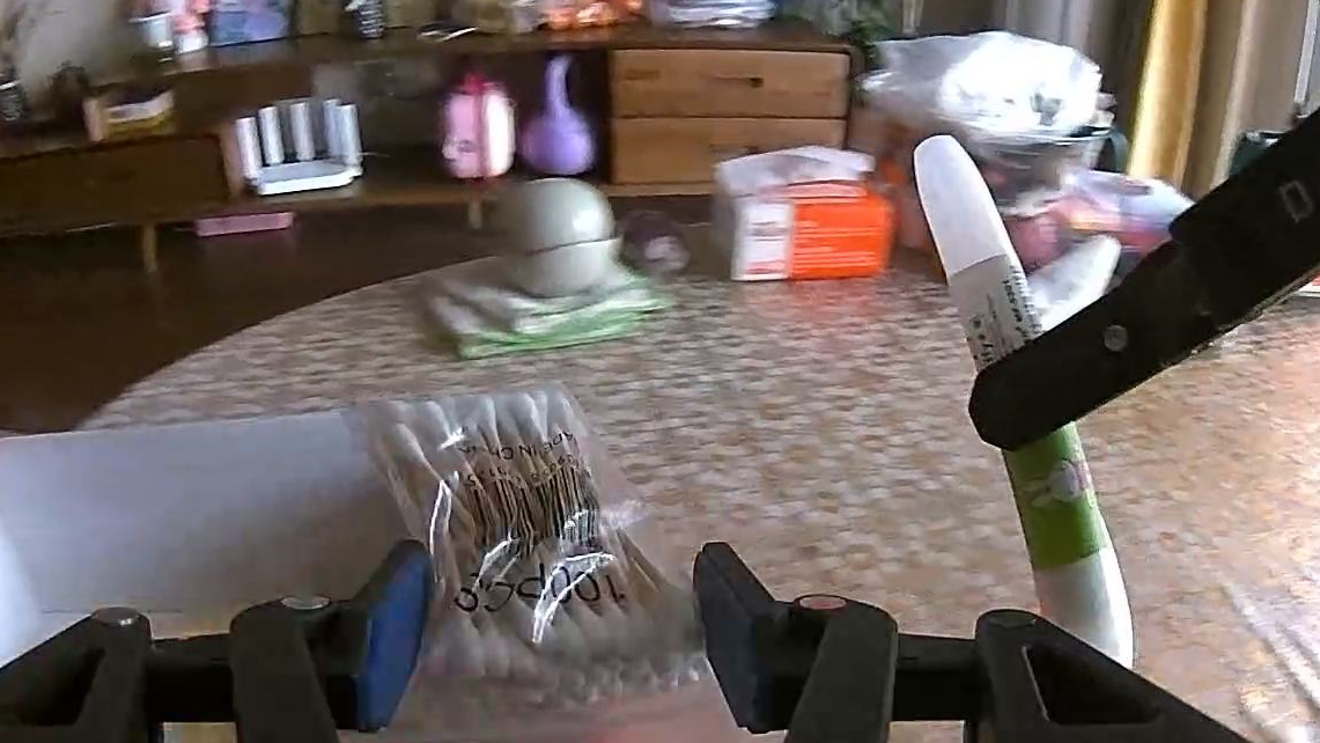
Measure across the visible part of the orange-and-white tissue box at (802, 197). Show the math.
Physical size ≈ 10.5 cm
Edge pixels: (801, 148), (806, 278)
Size in the image = sqrt((806 - 801)^2 + (278 - 148)^2) = 130 px
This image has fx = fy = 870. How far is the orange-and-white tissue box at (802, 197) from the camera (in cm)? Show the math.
Distance from the camera = focal length * physical size / size in the image = 870 * 10.5 / 130 = 70.3 cm
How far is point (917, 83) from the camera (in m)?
0.62
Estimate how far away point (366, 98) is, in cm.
200.1
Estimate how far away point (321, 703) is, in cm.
7.8
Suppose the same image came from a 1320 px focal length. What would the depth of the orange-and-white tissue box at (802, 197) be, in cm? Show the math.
Distance from the camera = focal length * physical size / size in the image = 1320 * 10.5 / 130 = 106.6 cm
